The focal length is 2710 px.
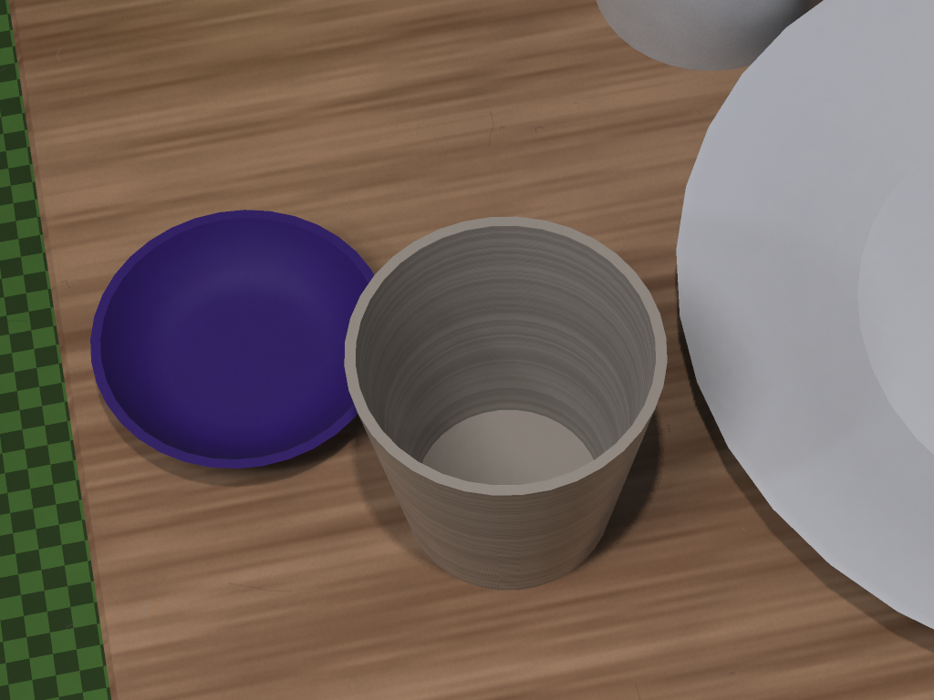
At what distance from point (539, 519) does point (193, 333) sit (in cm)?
15.1

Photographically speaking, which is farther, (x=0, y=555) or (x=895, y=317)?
(x=0, y=555)

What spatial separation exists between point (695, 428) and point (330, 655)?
129 millimetres

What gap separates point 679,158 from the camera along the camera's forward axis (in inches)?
33.74

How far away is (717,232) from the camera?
2.687 ft

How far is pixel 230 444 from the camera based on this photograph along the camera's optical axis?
31.57 inches

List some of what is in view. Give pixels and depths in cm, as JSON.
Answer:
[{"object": "bowl", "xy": [231, 338], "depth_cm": 82.3}]

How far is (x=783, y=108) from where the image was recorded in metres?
0.844

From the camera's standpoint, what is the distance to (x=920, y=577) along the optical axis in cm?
76.1

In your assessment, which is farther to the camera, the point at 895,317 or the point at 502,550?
the point at 895,317

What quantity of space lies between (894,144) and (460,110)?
0.138 m

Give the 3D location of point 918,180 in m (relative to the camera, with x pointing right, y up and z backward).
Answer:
(0.141, 0.053, -0.846)

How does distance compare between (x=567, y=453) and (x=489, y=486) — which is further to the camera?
(x=567, y=453)

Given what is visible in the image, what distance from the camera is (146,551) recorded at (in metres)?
0.791

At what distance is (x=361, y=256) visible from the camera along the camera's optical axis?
0.841m

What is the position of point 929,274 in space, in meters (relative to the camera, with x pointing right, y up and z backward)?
(0.141, 0.023, -0.828)

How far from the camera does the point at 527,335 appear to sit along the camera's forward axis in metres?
0.780

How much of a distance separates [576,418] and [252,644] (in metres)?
0.116
